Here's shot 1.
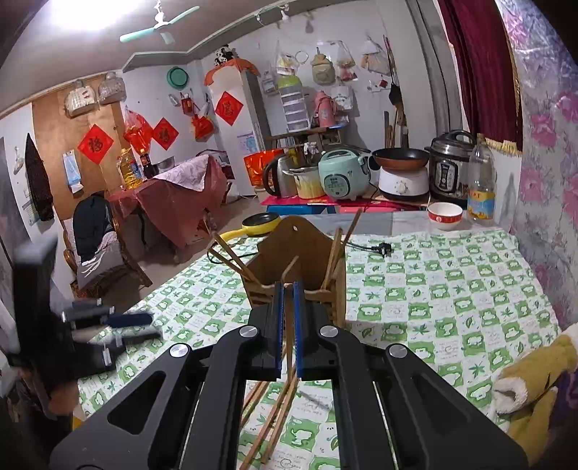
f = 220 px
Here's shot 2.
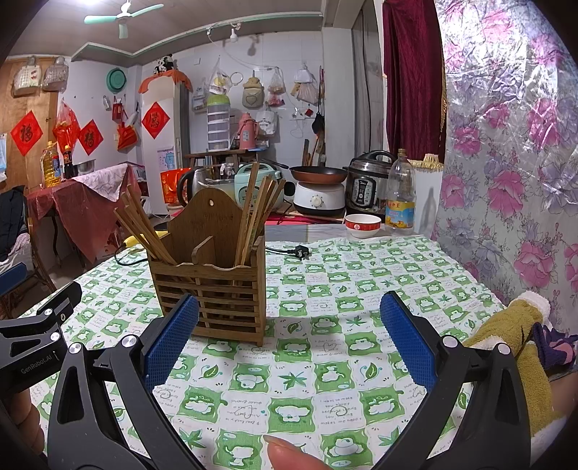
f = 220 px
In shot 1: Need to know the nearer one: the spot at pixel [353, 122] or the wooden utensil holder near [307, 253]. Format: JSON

{"value": "wooden utensil holder near [307, 253]"}

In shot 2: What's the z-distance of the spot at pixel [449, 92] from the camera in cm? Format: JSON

{"value_cm": 42.8}

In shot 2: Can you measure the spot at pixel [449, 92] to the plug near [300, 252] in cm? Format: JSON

{"value_cm": 64.7}

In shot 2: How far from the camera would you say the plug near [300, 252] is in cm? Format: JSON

{"value_cm": 53.5}

